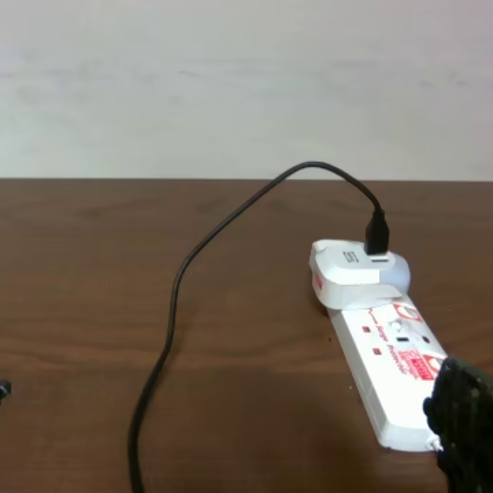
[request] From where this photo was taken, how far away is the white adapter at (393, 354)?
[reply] 0.298 meters
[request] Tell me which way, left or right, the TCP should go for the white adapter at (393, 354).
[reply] right
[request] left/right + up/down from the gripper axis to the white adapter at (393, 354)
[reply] 0.129 meters right and 0.120 meters down
